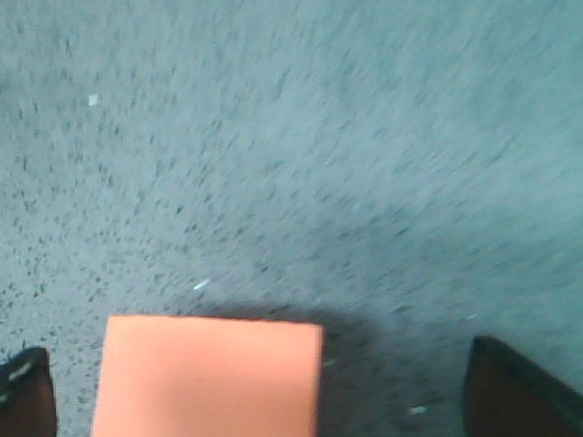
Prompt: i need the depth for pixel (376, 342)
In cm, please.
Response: Approximately 22.3 centimetres.

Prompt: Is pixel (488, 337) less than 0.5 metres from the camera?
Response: Yes.

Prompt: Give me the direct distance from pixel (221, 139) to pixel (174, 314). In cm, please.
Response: Estimated: 7.7 centimetres.

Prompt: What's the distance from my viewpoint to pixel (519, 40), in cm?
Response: Pixel (519, 40) sits about 26.9 centimetres away.

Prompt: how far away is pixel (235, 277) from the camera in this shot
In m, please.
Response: It's roughly 0.236 metres from the lens.

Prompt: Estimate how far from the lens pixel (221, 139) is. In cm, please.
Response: 25.8 centimetres.

